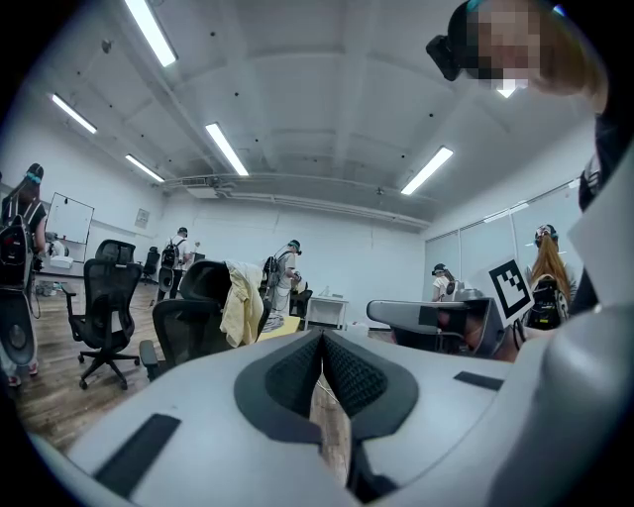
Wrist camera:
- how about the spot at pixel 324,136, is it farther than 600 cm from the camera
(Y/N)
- N.
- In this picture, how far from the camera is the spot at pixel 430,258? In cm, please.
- The spot at pixel 430,258 sits about 325 cm away.
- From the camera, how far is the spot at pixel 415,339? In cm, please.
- About 14 cm from the camera.
